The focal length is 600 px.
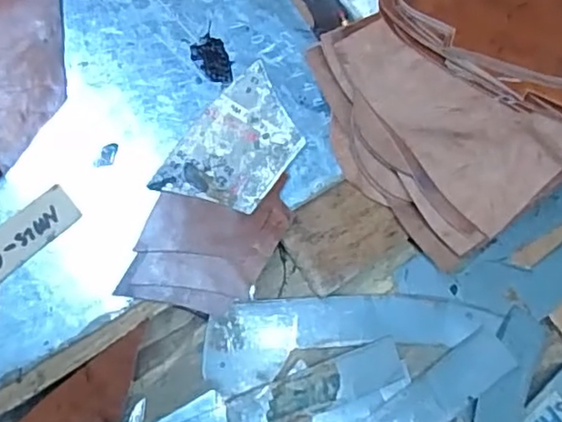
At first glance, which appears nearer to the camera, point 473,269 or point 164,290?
point 164,290

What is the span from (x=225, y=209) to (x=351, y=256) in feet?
0.317

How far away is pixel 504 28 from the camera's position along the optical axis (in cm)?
37.6

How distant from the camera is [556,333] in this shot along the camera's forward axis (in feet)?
1.506

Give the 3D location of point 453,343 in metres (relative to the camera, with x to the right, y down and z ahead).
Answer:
(0.124, 0.091, 0.452)

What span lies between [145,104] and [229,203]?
0.098m

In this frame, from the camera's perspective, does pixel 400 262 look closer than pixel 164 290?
No

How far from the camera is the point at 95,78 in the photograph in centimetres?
43.3

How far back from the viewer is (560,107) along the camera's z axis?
0.384 meters

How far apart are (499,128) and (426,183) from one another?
6.2cm

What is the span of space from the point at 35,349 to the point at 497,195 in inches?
12.35

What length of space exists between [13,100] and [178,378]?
228mm

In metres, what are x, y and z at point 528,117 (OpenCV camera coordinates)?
(0.165, -0.064, 0.396)

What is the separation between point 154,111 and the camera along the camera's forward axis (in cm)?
43.3

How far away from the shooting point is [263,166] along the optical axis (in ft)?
1.398

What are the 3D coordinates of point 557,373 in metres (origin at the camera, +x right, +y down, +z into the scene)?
(0.198, 0.112, 0.454)

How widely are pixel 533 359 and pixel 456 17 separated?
0.822ft

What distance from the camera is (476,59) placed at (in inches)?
14.80

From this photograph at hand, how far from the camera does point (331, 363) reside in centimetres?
43.9

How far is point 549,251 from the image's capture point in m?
0.467
